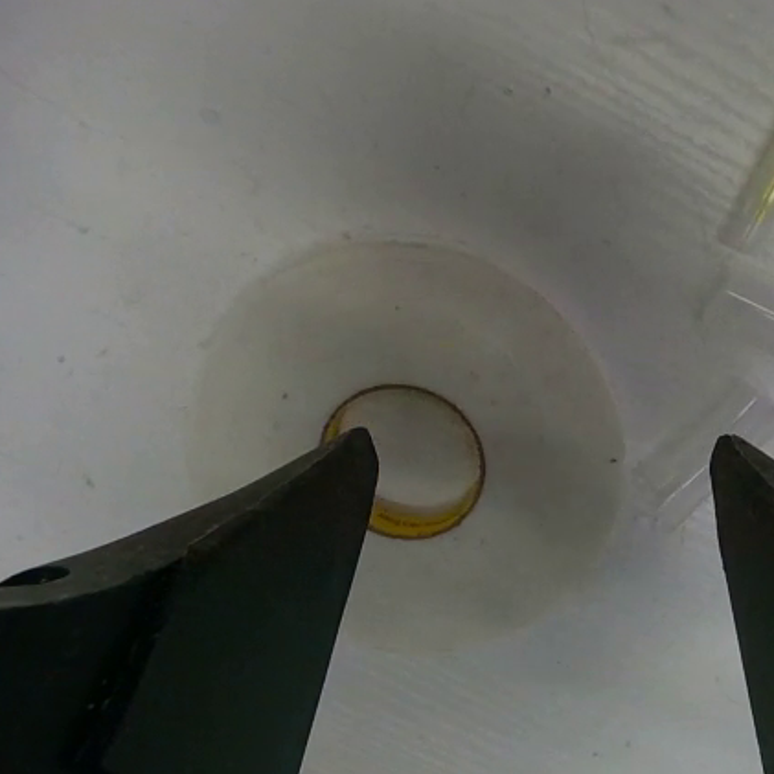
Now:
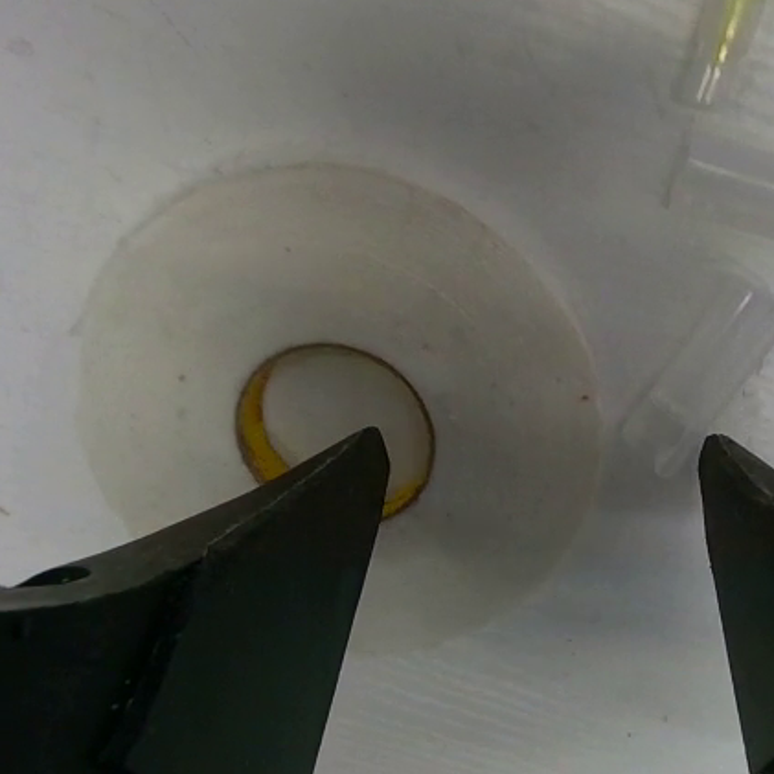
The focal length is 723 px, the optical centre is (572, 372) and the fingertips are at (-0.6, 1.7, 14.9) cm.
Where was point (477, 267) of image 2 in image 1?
[545, 344]
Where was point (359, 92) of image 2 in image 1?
[475, 195]
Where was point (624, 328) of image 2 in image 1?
[652, 409]
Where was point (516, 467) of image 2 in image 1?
[546, 509]
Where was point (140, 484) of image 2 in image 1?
[225, 479]
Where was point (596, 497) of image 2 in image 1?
[607, 544]
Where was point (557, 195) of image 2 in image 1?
[617, 298]
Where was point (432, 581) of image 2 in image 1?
[456, 596]
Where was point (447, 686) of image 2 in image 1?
[447, 691]
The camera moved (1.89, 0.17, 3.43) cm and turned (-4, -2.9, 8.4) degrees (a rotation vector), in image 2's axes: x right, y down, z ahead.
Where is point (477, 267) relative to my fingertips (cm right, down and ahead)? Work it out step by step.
Same point in image 1: (545, 344)
Lens distortion: small
Corrected for the turn = (545, 344) rotated by (4, 2.9, -8.4) degrees = (574, 295)
Parallax in x = 574 − 477 = 97 px
Pixels from centre = 574 − 572 = 2 px
Depth = (focal length × move right − pixels from centre × move ahead) / parallax = (723 × 1.89 − 2 × 3.43) / 97 = (1366.47 − 6.86) / 97 = 1359.61 / 97 = 14.0 cm
Right of the camera = (x − centre x) × depth / focal length = (477 − 572) × 14.0 / 723 = -1.8 cm
Down from the camera = (y − centre y) × depth / focal length = (267 − 372) × 14.0 / 723 = -2.0 cm
Offset = (right, down, depth) − fingertips = (-1.8, -2.0, 14.0) − (-0.6, 1.7, 14.9) = (-1.2, -3.7, -0.9) cm
Is that point where the fingertips would close? no
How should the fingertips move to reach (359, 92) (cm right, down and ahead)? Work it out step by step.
Same point in image 1: (475, 195)
Lens distortion: small
Corrected for the turn = (475, 195) rotated by (4, 2.9, -8.4) degrees = (482, 156)
Parallax in x = 482 − 359 = 123 px
Pixels from centre = 482 − 572 = -90 px
Depth = (focal length × move right − pixels from centre × move ahead) / parallax = (723 × 1.89 − (-90) × 3.43) / 123 = (1366.47 − (-308.7)) / 123 = 1675.17 / 123 = 13.6 cm
Right of the camera = (x − centre x) × depth / focal length = (359 − 572) × 13.6 / 723 = -4.0 cm
Down from the camera = (y − centre y) × depth / focal length = (92 − 372) × 13.6 / 723 = -5.3 cm
Offset = (right, down, depth) − fingertips = (-4.0, -5.3, 13.6) − (-0.6, 1.7, 14.9) = (-3.4, -7.0, -1.3) cm
Is that point where the fingertips would close? no
